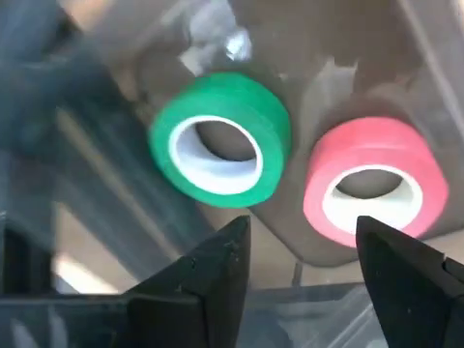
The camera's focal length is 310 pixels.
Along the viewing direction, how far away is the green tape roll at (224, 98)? 12.8 cm
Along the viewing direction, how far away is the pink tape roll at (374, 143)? 13.0 cm
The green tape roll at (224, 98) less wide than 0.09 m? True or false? true
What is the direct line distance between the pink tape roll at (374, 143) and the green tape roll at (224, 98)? 6.5 cm
